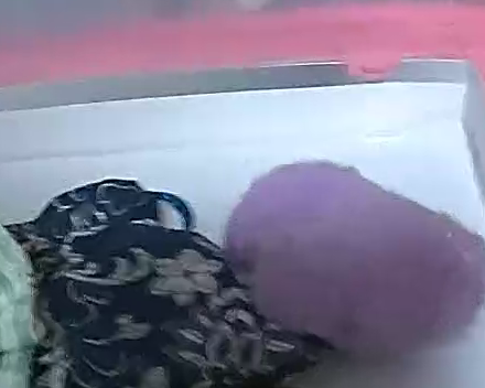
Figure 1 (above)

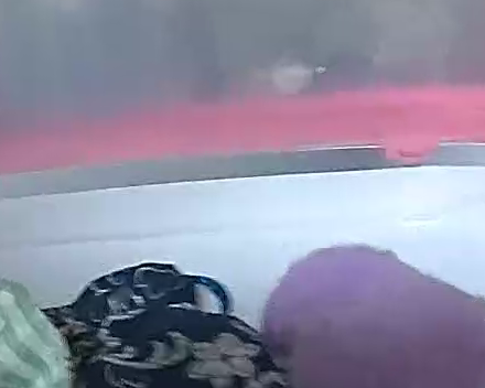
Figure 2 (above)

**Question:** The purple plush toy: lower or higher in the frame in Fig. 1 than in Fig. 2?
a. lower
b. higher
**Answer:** b.

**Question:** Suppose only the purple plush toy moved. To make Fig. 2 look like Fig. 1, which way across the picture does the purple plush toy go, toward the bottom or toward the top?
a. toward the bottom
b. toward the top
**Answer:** b.

